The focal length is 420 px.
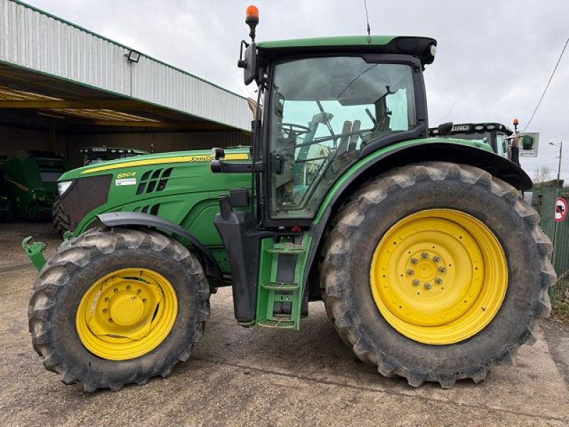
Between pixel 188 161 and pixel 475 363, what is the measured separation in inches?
100

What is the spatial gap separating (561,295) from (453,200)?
3.61 meters

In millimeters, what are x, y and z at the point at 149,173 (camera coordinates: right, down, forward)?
(-1097, -325, 3408)

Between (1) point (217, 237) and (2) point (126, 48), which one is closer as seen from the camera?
(1) point (217, 237)

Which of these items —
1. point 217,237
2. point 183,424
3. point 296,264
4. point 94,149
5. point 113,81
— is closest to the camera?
point 183,424

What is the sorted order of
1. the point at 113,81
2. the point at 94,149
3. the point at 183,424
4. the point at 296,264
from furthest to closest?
1. the point at 94,149
2. the point at 113,81
3. the point at 296,264
4. the point at 183,424

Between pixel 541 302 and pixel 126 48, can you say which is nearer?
pixel 541 302

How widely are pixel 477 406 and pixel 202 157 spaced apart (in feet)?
8.49

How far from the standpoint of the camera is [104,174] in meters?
3.52

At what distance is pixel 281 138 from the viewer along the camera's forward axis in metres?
2.94

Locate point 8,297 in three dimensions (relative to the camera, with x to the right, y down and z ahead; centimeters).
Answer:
(-334, 102, 510)

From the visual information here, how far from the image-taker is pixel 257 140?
298 cm

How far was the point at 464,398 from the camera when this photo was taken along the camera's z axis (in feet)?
8.48

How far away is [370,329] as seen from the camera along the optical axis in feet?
8.82

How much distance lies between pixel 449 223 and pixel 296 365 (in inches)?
58.7

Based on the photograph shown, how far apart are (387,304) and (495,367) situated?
915 millimetres

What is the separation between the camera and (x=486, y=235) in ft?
9.23

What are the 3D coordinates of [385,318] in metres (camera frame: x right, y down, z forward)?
(0.66, 0.69, 2.75)

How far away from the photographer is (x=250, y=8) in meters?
2.75

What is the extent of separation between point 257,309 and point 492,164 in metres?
1.98

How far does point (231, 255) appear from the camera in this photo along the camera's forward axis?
2.93 m

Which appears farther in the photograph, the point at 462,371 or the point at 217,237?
the point at 217,237

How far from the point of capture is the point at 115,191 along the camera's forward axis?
3.47m
